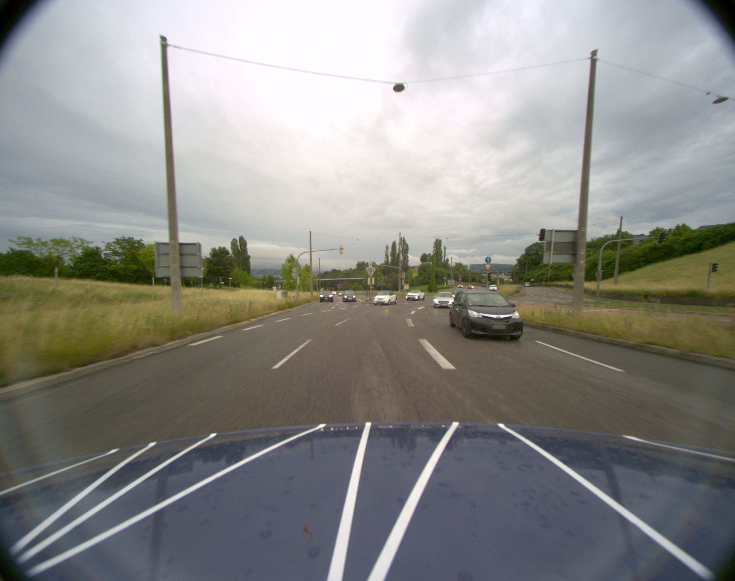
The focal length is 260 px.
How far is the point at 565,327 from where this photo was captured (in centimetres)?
1009

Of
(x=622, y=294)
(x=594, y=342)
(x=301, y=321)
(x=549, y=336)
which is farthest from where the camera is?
(x=622, y=294)

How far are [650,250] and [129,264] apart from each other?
4405 inches

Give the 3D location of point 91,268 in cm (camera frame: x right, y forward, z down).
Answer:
(-5478, 5088, -490)

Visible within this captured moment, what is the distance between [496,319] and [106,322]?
13231 millimetres

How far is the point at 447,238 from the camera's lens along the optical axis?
45816 mm

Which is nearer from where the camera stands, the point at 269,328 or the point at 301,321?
the point at 269,328

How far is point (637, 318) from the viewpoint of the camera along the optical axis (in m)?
8.71

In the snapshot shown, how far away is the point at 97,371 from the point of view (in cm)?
542

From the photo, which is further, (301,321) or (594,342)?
(301,321)

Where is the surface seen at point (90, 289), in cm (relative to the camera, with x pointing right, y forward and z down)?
(-2310, 2140, -34)

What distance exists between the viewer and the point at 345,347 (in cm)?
746

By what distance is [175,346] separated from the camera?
7759 mm

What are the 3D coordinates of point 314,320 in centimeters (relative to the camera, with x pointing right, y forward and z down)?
(-311, 1471, 152)

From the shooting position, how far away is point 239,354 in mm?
7034

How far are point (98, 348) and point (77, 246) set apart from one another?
21.4m

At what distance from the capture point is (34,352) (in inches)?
209

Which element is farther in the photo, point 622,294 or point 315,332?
point 622,294

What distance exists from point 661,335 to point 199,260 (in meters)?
16.8

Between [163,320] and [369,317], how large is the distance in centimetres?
979

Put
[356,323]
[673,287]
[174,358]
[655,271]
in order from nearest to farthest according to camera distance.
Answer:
[174,358], [356,323], [673,287], [655,271]

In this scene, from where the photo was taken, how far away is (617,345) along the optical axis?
772 centimetres

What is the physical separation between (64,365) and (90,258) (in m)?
67.7
